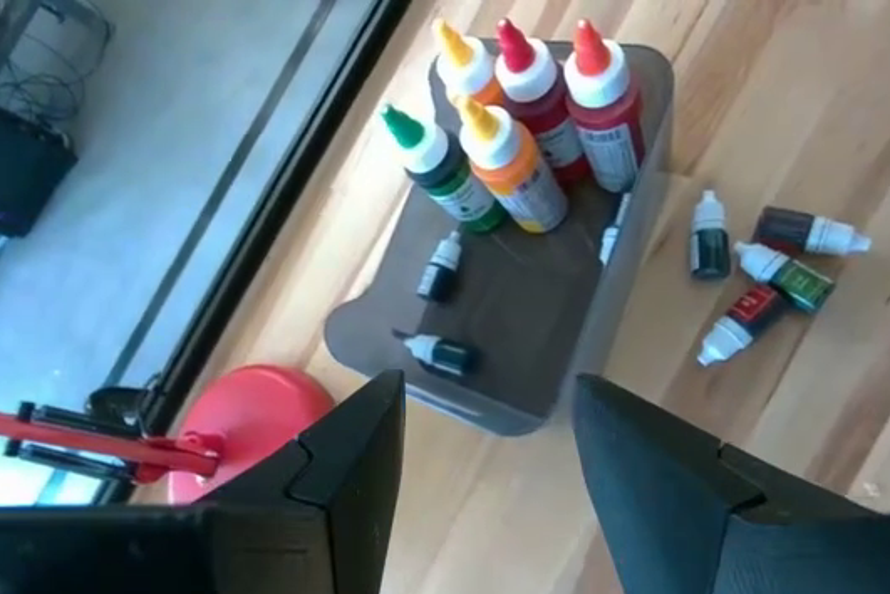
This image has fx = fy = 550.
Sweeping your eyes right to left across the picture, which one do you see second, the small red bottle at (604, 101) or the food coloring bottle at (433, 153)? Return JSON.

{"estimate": "the food coloring bottle"}

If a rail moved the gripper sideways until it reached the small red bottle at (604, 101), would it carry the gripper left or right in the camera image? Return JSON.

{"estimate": "right"}

